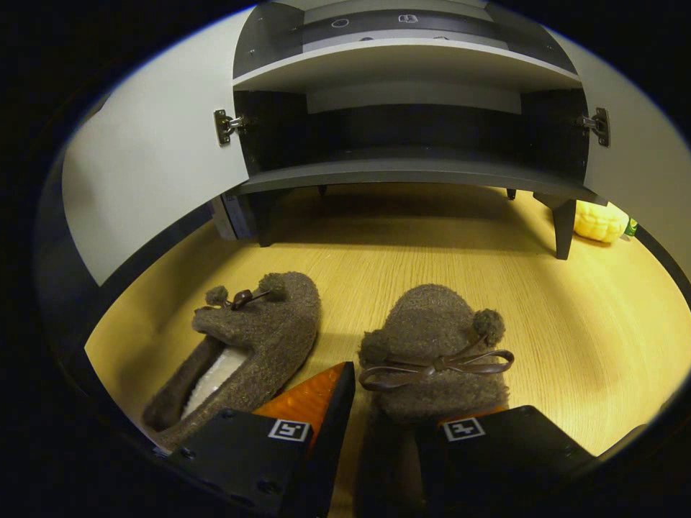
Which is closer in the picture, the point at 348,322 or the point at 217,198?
the point at 348,322

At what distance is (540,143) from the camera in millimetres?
237

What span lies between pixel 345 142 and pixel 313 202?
185 millimetres

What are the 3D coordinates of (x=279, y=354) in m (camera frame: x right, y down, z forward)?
(-0.048, 0.075, 0.144)

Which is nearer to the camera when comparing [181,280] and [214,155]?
[214,155]

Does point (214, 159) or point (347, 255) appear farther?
point (347, 255)

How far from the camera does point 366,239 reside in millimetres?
342

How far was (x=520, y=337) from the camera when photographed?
0.151 metres

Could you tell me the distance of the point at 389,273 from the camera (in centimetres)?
26.8

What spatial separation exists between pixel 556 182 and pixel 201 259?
22.79 inches

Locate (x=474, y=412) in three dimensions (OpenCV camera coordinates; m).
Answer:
(0.056, 0.080, 0.069)

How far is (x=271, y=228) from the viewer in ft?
1.232

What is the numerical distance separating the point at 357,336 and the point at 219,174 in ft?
0.873

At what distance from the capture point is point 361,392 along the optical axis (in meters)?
0.149

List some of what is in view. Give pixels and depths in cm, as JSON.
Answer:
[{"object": "shoe cabinet", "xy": [418, 171], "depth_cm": 21.1}]

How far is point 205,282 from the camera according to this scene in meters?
0.315

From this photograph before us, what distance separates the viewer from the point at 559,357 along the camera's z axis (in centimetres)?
11.5

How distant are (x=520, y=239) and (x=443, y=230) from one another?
0.129 metres
